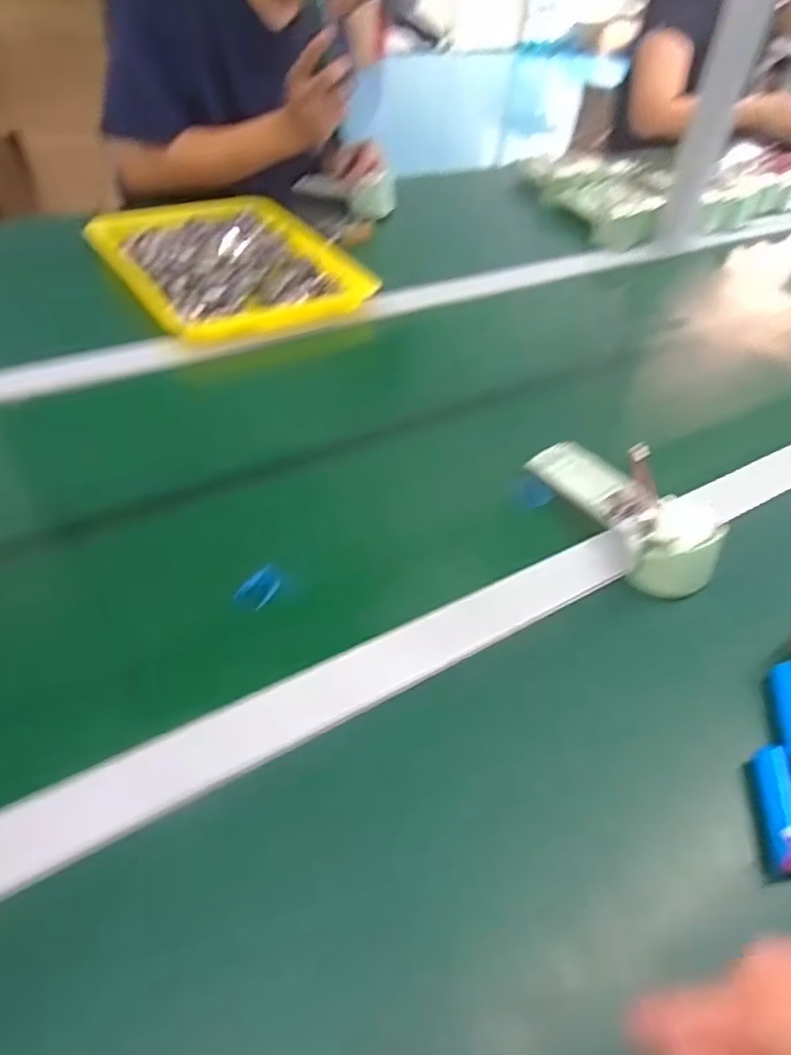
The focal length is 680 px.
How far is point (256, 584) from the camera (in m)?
0.47
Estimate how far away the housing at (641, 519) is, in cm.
53.2
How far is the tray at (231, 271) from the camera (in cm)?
82.8
